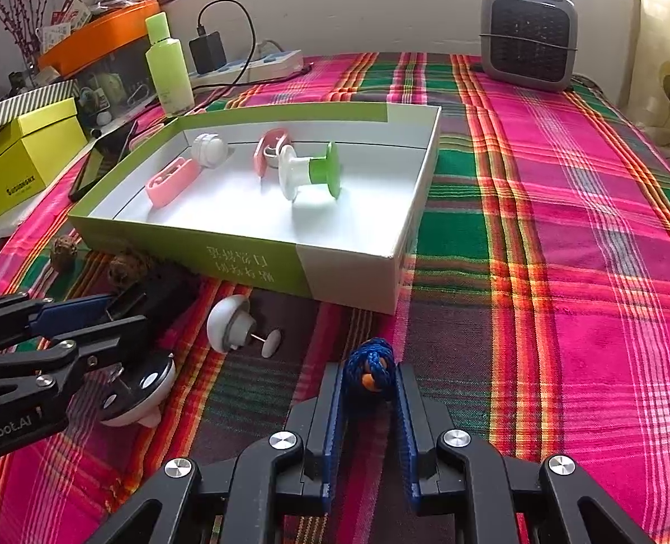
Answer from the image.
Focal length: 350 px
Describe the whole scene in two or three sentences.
A black gripper holds a small blue corded ball above a surface covered with a bright plaid cloth in pink, green, red and yellow. Behind it is a shallow green and white box with a few small pink, white and green items inside, and another black gripper reaches in from the left. Toward the back are a green bottle, a power strip with a black adapter plugged in, and a grey device against the wall.
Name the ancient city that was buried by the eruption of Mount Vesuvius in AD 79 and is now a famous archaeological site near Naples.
The city was Pompeii.
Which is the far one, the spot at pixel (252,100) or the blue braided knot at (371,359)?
the spot at pixel (252,100)
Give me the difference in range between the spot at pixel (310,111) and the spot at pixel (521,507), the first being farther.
7.2 inches
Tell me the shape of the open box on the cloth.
It is a shallow rectangular box.
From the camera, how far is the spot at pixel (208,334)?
5.3 inches
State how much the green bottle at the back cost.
Can't tell its price from the photo.
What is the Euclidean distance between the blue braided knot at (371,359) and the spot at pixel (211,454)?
2.9 inches
